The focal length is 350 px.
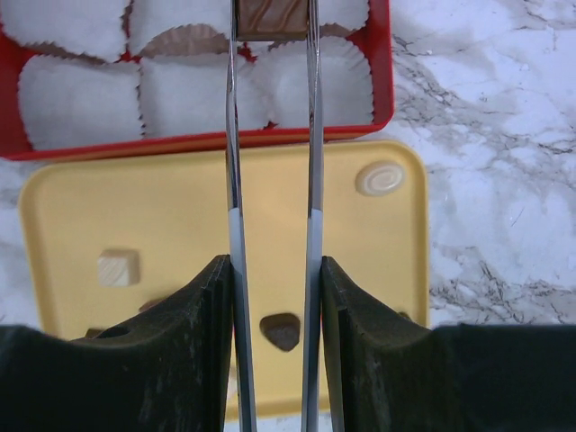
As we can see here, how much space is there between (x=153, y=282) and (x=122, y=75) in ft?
0.520

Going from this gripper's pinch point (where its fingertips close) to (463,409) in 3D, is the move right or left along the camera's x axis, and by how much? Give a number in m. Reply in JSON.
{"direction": "right", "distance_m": 0.020}

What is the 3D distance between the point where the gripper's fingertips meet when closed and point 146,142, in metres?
0.118

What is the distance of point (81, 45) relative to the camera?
251 millimetres

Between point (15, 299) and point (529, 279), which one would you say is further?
point (529, 279)

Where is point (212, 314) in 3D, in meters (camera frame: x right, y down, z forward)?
(-0.022, 0.027, 0.099)

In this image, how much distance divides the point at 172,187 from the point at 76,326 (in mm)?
138

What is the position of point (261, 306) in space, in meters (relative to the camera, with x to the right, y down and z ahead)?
(-0.024, 0.072, 0.291)

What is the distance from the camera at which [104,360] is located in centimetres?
4.5

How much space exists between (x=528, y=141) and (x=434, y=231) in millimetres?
107

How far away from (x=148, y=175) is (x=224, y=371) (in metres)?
0.196

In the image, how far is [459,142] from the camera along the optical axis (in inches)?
11.19

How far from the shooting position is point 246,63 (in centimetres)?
24.9

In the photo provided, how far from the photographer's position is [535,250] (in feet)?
0.991

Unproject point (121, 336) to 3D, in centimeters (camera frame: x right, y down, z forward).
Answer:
(-3.4, 2.3, 6.9)

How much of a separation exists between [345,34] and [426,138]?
102mm

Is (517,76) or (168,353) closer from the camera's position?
(168,353)

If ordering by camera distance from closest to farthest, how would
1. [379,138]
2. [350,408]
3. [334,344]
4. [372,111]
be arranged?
[350,408]
[334,344]
[372,111]
[379,138]

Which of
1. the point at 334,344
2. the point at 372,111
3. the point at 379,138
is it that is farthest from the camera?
the point at 379,138

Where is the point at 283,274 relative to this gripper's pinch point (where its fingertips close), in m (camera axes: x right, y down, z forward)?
(0.000, 0.026, 0.139)

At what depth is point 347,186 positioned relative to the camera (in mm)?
280

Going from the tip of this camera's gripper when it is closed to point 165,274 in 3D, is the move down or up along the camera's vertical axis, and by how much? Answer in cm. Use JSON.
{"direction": "down", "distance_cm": 2.6}

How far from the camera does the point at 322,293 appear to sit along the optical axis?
0.389 feet

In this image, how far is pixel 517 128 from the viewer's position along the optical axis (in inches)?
11.24

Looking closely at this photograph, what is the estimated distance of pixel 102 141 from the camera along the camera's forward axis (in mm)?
262

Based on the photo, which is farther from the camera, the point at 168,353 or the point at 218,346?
the point at 218,346

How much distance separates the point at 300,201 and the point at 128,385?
23.3 centimetres
